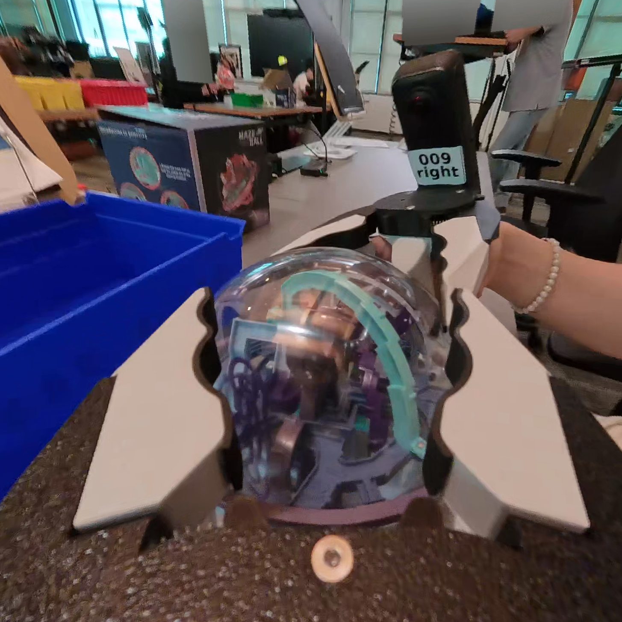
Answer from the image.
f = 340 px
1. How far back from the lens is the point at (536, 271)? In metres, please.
I'd estimate 0.320 m.
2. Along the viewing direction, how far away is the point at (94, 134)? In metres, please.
1.866 m from the camera.
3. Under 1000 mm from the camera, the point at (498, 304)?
yes
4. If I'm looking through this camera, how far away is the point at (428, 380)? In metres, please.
Maybe 0.135 m.
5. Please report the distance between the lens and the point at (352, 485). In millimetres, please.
It's 126 mm away.
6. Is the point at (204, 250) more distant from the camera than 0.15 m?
yes
